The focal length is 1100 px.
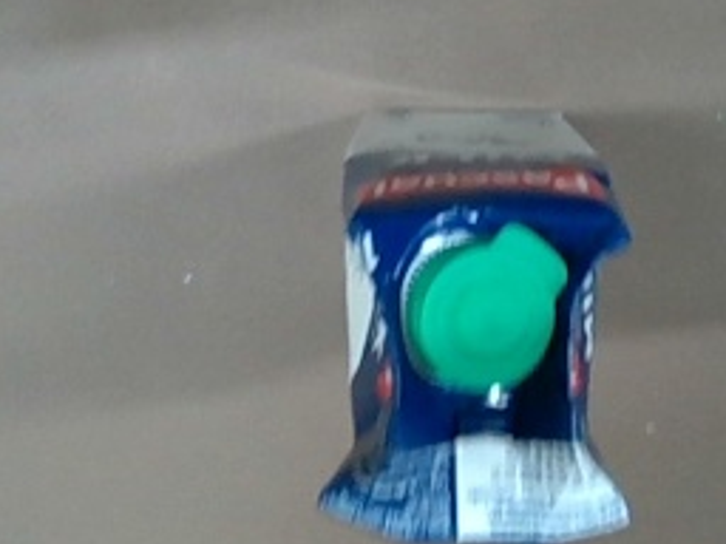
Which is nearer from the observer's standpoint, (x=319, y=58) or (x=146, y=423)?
(x=319, y=58)

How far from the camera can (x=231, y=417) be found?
45.2cm

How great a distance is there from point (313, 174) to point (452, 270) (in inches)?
7.95

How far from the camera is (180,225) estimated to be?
0.432m

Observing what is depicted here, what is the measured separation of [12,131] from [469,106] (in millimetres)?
174

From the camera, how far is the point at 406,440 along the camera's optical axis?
0.238 m

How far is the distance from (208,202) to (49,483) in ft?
0.449

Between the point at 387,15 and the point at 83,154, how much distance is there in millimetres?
127

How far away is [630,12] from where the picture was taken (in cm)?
40.2

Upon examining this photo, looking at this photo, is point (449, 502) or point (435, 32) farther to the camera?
point (435, 32)

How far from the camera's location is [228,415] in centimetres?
45.2

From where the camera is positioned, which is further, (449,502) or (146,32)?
(146,32)

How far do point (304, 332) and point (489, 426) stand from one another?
211 millimetres

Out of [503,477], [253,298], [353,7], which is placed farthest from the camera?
[253,298]

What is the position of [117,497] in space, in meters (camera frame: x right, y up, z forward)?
(-0.100, -0.092, 0.464)

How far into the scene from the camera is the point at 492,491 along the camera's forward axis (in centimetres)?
23.8

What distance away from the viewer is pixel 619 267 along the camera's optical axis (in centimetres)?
42.8

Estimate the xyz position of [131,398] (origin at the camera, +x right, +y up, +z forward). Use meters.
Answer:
(-0.092, -0.050, 0.452)

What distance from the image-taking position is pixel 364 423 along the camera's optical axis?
0.253 meters

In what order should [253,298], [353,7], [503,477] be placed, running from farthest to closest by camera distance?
1. [253,298]
2. [353,7]
3. [503,477]

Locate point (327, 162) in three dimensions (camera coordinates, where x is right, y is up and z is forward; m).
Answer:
(-0.013, 0.042, 0.423)

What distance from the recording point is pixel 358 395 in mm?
255
